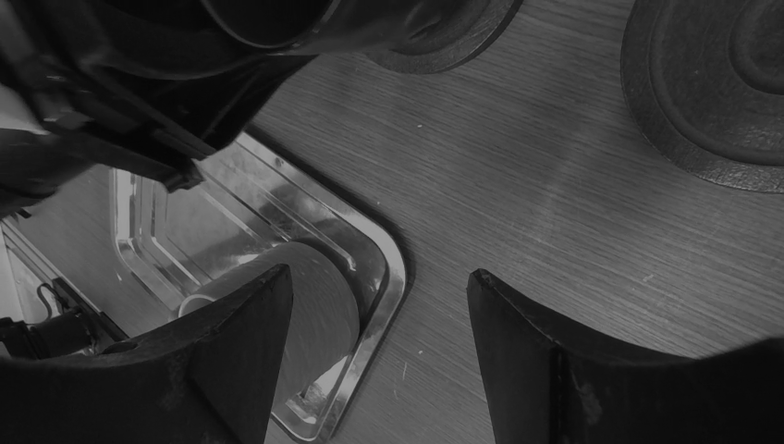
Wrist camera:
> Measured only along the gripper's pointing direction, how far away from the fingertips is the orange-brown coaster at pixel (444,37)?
11.6cm in the pointing direction.
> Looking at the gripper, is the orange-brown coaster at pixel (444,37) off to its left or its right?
Right, judging by the image.
